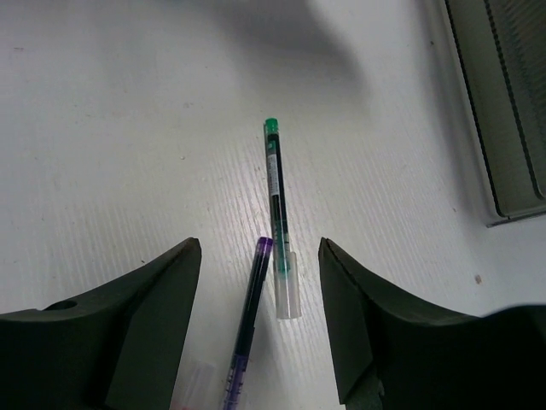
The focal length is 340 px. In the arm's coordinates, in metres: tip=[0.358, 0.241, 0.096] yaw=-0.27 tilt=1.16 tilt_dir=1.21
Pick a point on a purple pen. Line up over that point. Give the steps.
Purple pen: pixel (262, 254)
Going straight down, the gripper lands at: (241, 265)
Gap right in the picture: about 0.014 m
Gap up in the picture: about 0.007 m
Picture right, in the arm's axes = (cos(yaw), sin(yaw)) = (cos(-0.27), sin(-0.27)) = (0.964, -0.267)
Picture up, in the arm's axes = (-sin(yaw), cos(yaw)) = (0.267, 0.964)
Move = gap right * picture right + gap up * picture up = 0.014 * (0.964, -0.267) + 0.007 * (0.267, 0.964) = (0.015, 0.003) m
Goal = tip + move = (0.358, 0.241) + (0.015, 0.003) = (0.373, 0.244) m
Distance to move = sqrt(0.015^2 + 0.003^2) = 0.015 m
Lined up already (within 0.02 m)? 0.015 < 0.02, so yes
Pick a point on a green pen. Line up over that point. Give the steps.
Green pen: pixel (287, 284)
Going straight down, the gripper lands at: (241, 265)
Gap right in the picture: about 0.031 m
Gap up in the picture: about -0.012 m
Picture right, in the arm's axes = (cos(yaw), sin(yaw)) = (cos(-0.27), sin(-0.27)) = (0.964, -0.267)
Picture up, in the arm's axes = (-sin(yaw), cos(yaw)) = (0.267, 0.964)
Move = gap right * picture right + gap up * picture up = 0.031 * (0.964, -0.267) + (-0.012) * (0.267, 0.964) = (0.027, -0.020) m
Goal = tip + move = (0.358, 0.241) + (0.027, -0.020) = (0.385, 0.221) m
Distance to move = sqrt(0.027^2 + (-0.020)^2) = 0.034 m
Lined up already (within 0.02 m)? 0.034 >= 0.02, so no
